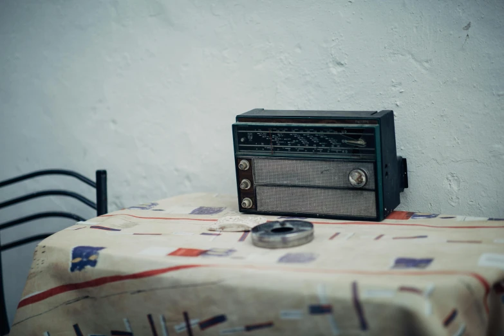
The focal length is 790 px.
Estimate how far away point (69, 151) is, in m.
2.065
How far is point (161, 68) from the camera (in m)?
1.871
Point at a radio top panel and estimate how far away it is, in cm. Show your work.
Location: (309, 133)
Opposite edges: (233, 132), (380, 133)
Apparent span = sqrt((380 - 233)^2 + (133 - 132)^2) = 147 px
True span: about 26.8 cm
Depth = focal length * true span / apparent span = 790 * 26.8 / 147 = 144.0 cm
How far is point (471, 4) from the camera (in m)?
1.502
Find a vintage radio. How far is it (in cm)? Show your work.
Location: (318, 164)
Opposite edges: (235, 158), (406, 170)
Apparent span = sqrt((406 - 235)^2 + (170 - 158)^2) = 171 px
True span: about 31.6 cm
Depth = focal length * true span / apparent span = 790 * 31.6 / 171 = 146.0 cm
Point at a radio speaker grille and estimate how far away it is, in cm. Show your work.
Location: (309, 173)
Opposite edges: (254, 170), (374, 174)
Apparent span = sqrt((374 - 254)^2 + (174 - 170)^2) = 120 px
True span: about 22.1 cm
Depth = focal length * true span / apparent span = 790 * 22.1 / 120 = 145.5 cm
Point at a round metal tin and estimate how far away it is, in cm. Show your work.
Location: (282, 233)
Opposite edges: (252, 236), (313, 231)
Apparent span = sqrt((313 - 252)^2 + (236 - 231)^2) = 61 px
True span: about 10.1 cm
Depth = focal length * true span / apparent span = 790 * 10.1 / 61 = 130.8 cm
